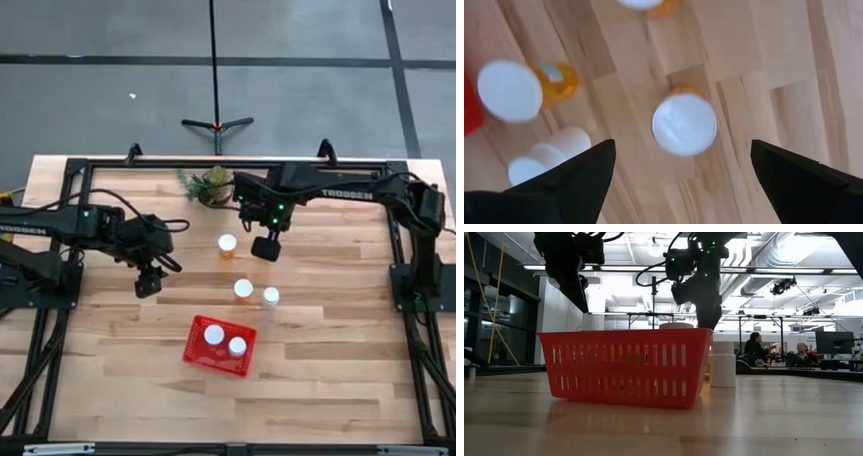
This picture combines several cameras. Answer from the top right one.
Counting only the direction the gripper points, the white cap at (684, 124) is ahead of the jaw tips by 0.032 meters.
